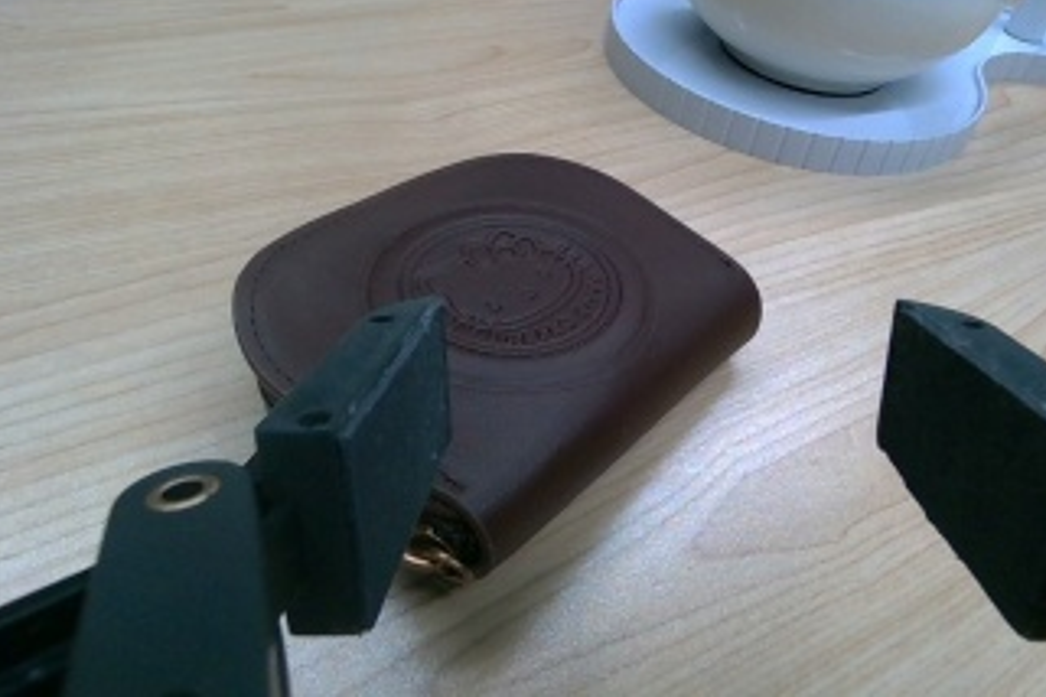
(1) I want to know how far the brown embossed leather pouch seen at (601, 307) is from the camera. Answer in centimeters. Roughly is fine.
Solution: 16 cm
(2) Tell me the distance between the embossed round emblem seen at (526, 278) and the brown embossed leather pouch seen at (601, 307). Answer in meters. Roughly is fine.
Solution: 0.02 m
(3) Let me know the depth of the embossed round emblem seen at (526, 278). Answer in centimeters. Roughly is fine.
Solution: 16 cm
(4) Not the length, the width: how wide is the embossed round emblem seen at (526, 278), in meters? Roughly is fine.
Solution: 0.05 m
